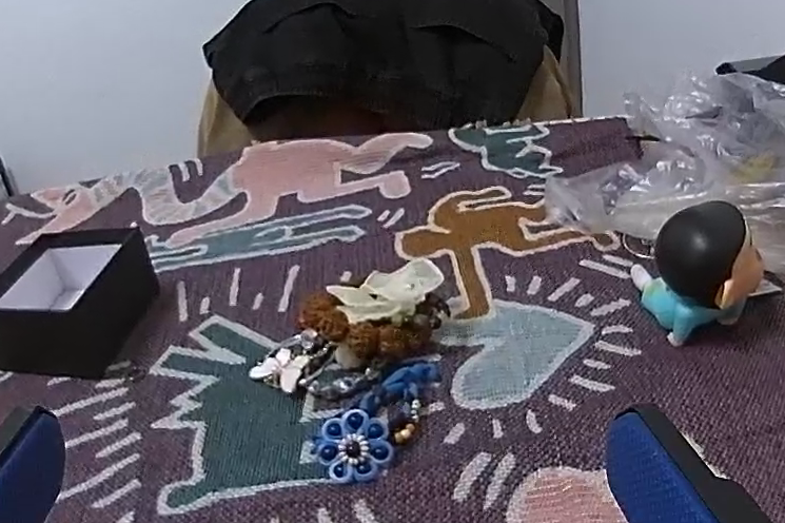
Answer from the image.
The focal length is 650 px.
The black box and the small figurine at (705,257) differ in depth, and the closer of them is the small figurine.
A straight line from the black jacket at (436,43) to the blue flower at (354,444) would be 64.4cm long.
The breadth of the blue flower at (354,444) is about 3.9cm.
